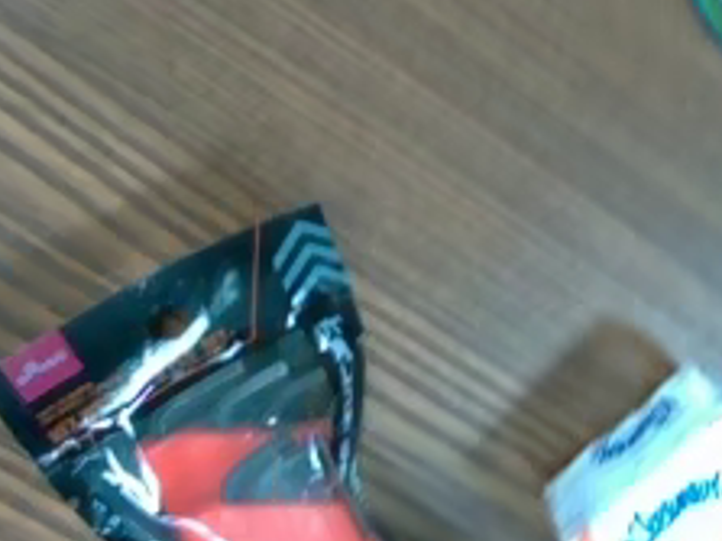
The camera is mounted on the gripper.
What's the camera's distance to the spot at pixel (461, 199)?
approx. 25.3 cm
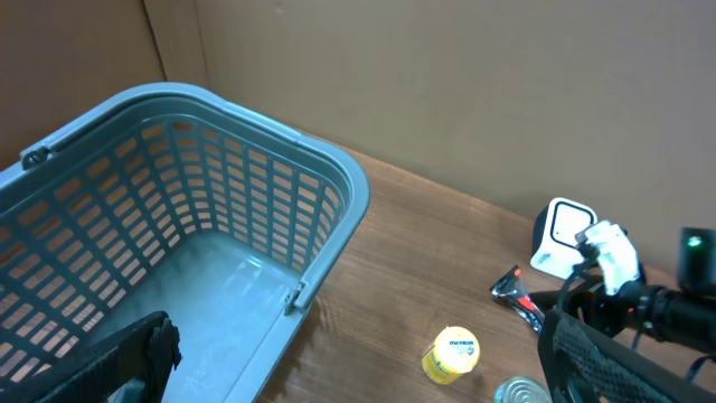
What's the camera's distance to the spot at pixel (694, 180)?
approx. 58.6 cm
